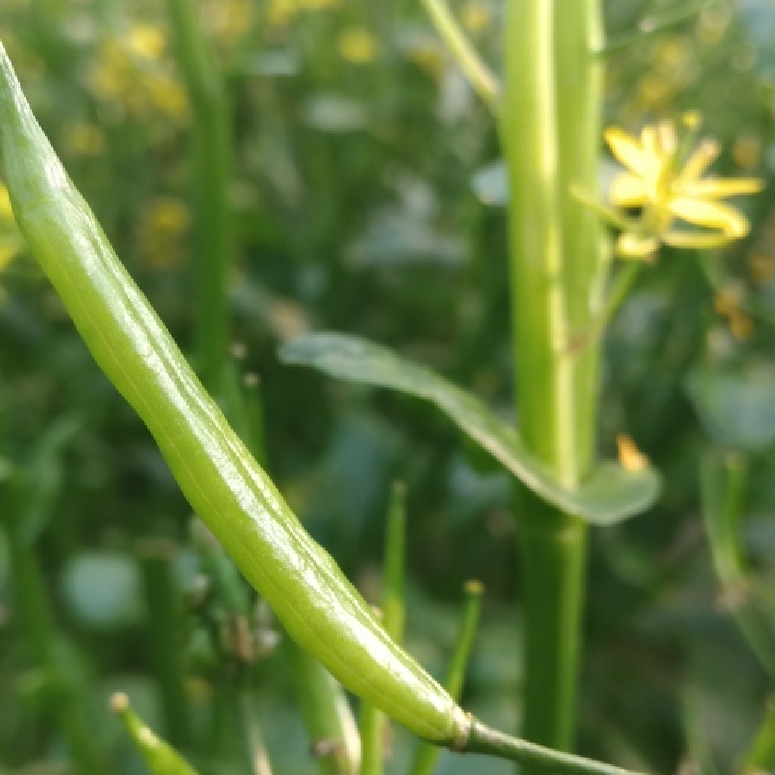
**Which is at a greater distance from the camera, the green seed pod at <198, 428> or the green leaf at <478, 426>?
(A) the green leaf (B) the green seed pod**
A

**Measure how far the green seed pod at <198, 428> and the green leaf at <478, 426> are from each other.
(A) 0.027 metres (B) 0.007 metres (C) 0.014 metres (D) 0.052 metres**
D

